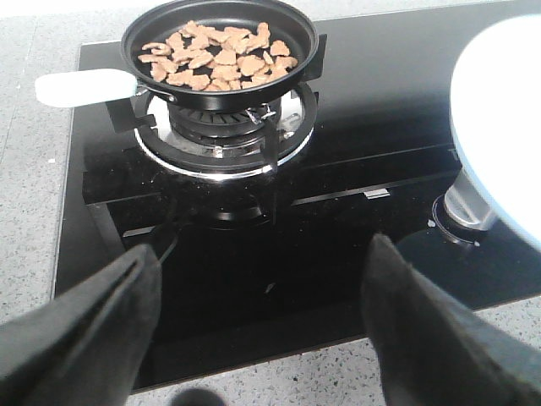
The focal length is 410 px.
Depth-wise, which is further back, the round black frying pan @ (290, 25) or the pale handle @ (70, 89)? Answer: Farther: the round black frying pan
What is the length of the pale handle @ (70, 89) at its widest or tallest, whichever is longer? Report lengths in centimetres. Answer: I make the pale handle @ (70, 89) about 6.2 centimetres.
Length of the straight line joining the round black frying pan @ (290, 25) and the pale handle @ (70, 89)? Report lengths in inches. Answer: 8.5 inches
